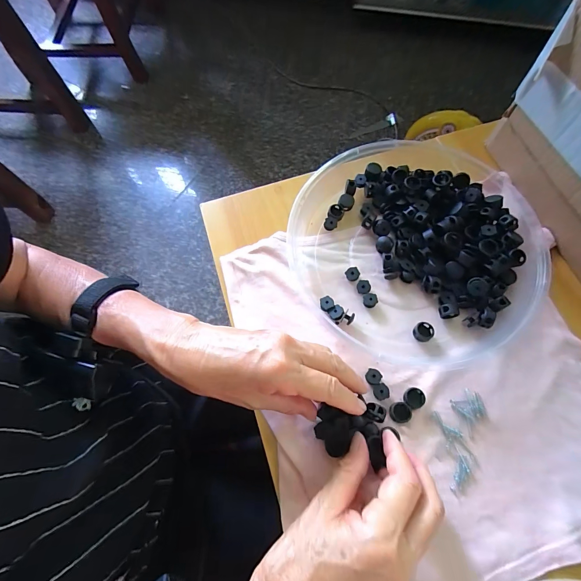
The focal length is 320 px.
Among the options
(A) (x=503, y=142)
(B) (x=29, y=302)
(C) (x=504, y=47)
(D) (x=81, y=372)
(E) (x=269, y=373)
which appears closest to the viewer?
(E) (x=269, y=373)

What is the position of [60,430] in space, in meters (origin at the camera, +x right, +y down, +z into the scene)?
(-0.183, 0.111, 0.255)

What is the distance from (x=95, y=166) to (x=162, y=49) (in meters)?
0.561

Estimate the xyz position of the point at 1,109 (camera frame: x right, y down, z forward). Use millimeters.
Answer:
(-939, -589, 1040)

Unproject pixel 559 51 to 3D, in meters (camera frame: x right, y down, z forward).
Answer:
(0.222, -0.197, 0.264)

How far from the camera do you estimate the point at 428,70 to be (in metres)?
1.114

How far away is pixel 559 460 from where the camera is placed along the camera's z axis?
26.1 centimetres

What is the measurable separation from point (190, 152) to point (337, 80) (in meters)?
0.642

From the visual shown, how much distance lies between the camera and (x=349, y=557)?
181 millimetres

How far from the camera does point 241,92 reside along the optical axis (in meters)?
1.141

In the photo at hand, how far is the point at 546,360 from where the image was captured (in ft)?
0.949

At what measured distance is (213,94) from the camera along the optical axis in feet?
3.735

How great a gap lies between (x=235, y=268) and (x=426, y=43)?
4.126 ft

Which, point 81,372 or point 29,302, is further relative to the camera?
point 29,302

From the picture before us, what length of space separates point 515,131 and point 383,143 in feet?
0.443

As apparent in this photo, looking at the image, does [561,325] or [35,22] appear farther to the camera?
[35,22]

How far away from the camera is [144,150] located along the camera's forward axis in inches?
42.04

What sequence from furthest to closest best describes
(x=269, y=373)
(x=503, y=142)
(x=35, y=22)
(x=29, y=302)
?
(x=35, y=22) → (x=503, y=142) → (x=29, y=302) → (x=269, y=373)

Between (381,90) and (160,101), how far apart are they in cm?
78.7

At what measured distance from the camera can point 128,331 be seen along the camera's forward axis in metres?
0.249

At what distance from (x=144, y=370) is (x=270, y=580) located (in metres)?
0.248

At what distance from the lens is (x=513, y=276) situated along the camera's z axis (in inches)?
12.11

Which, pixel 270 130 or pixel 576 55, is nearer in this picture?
pixel 576 55
